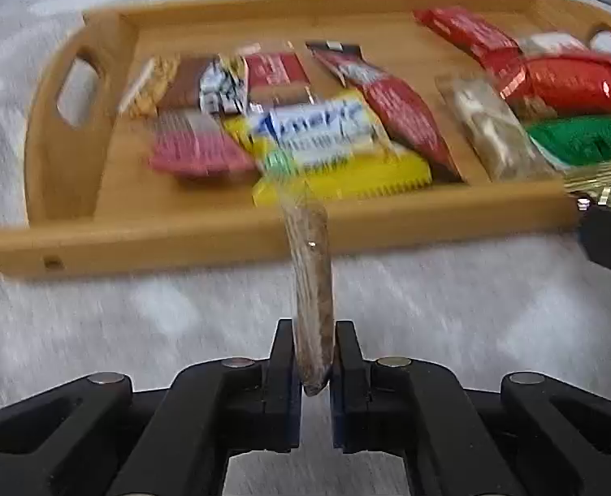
Report the depth value at the spot at (472, 476). A rough figure will do. Don't use digits. Answer: sixty-nine millimetres
I need to know if the spot at (327, 71) is closer than 800 millimetres to the camera. True or false? Answer: true
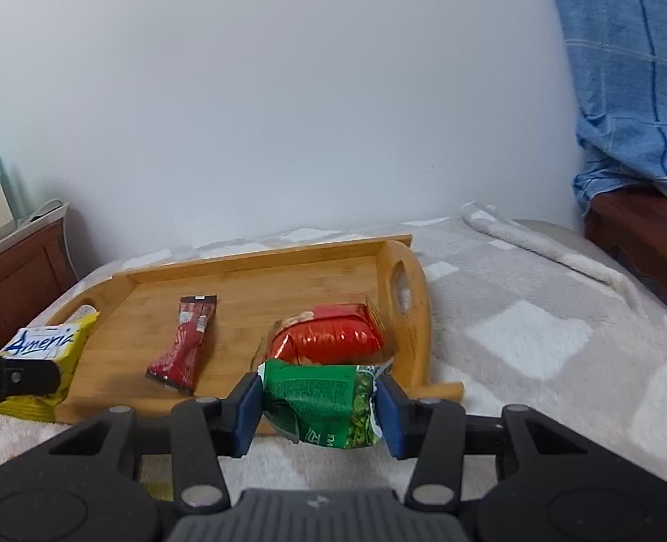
Report the depth value at the spot at (327, 74). A rough figure will do. Don't use digits. Answer: five hundred sixty-four millimetres
I need to know if the spot at (405, 220) is closer than 300 millimetres to the camera. True or false? Answer: false
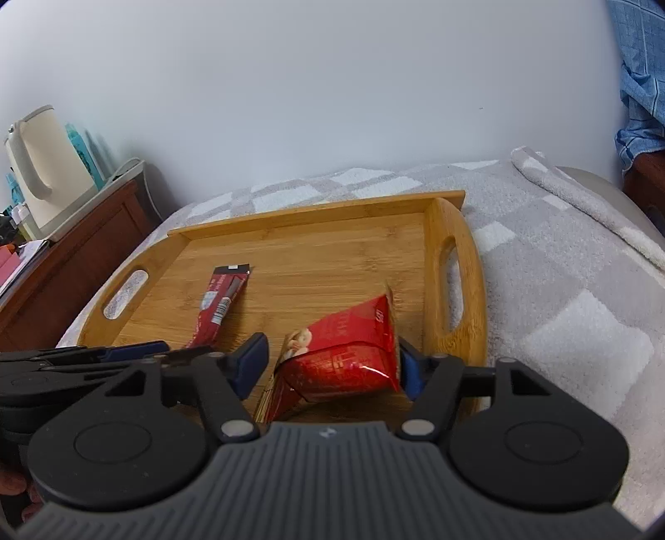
Report the depth value at the spot at (102, 135). A rough figure will do. Don't use digits. Answer: five hundred ninety-eight millimetres
I need to know if the spot at (169, 153) is closer than 800 millimetres to the camera. True or false? Answer: true
